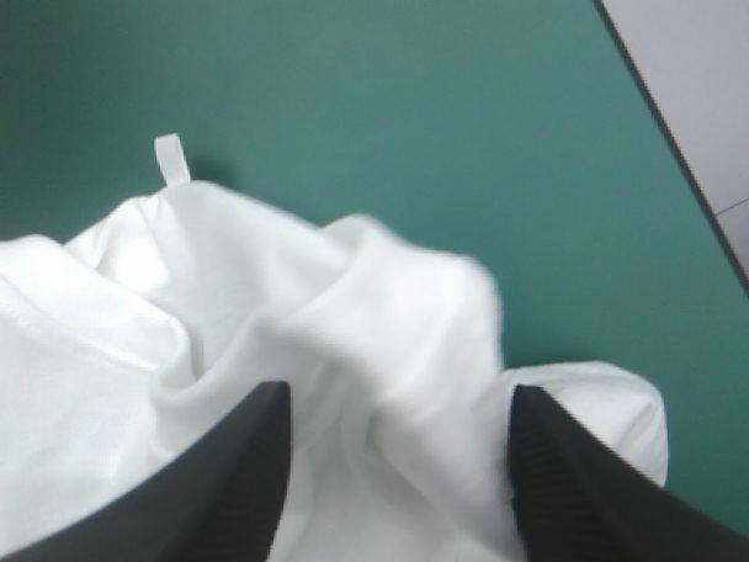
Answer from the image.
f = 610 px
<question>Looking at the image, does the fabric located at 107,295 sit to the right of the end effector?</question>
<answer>no</answer>
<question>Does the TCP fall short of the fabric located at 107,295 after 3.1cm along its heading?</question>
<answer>yes</answer>
